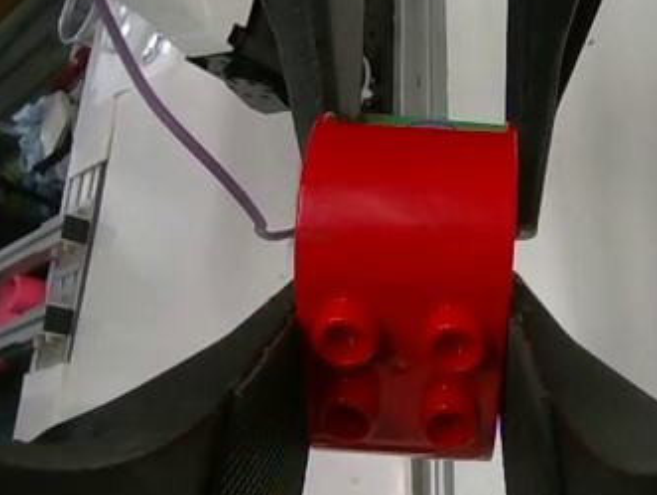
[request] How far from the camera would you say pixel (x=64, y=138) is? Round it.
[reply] about 291 cm
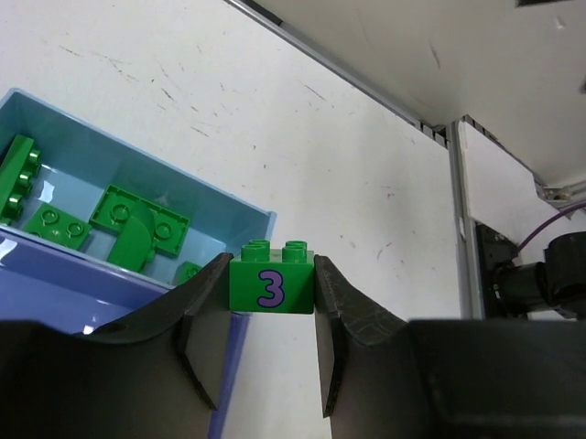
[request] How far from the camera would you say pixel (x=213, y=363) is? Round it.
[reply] about 11 cm
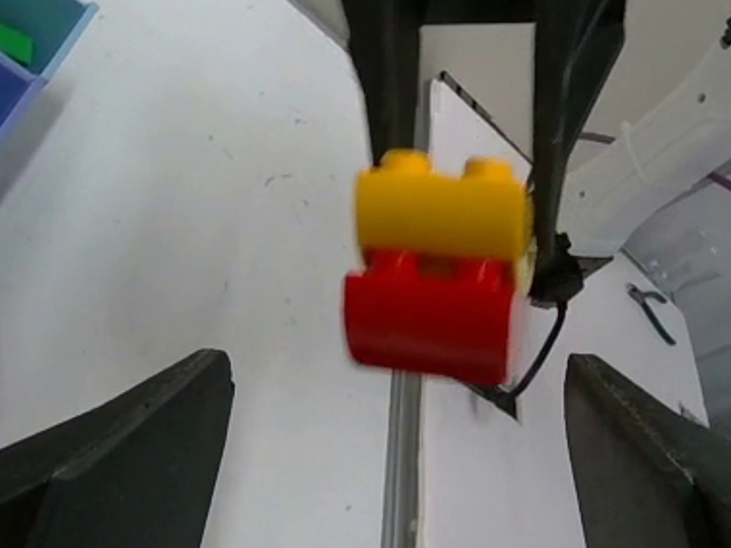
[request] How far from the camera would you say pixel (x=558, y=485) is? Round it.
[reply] about 69 cm
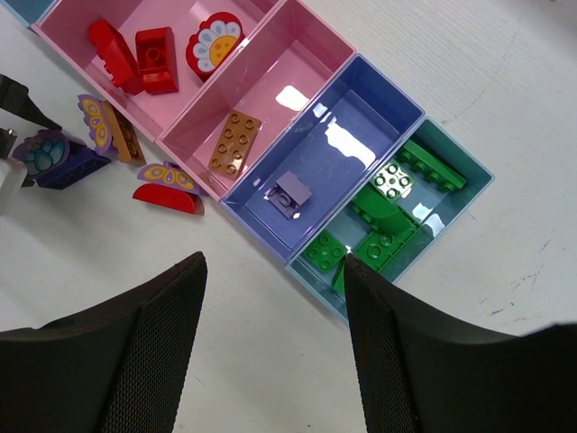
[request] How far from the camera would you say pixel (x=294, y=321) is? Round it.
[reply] about 36 cm
